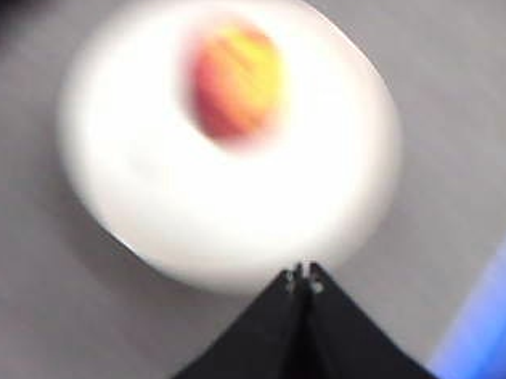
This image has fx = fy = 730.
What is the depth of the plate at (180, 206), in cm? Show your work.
Actual span ≈ 20.2 cm
Edge pixels: (134, 253), (326, 18)
Apparent span = √((326 − 134)² + (253 − 18)²) = 303 px
Depth = focal length × actual span ÷ apparent span = 730 × 20.2 ÷ 303 = 48.7 cm
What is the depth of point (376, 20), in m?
0.530
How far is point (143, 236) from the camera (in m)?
0.446
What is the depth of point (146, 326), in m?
0.436
